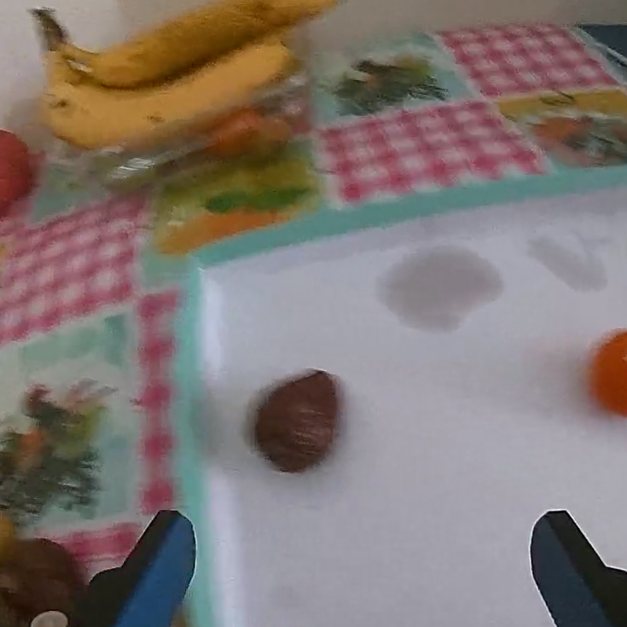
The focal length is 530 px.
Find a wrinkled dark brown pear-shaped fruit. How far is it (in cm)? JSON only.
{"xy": [298, 415], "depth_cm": 19.1}
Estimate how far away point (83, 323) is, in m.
0.272
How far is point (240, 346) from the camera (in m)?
0.244
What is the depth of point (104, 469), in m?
0.230
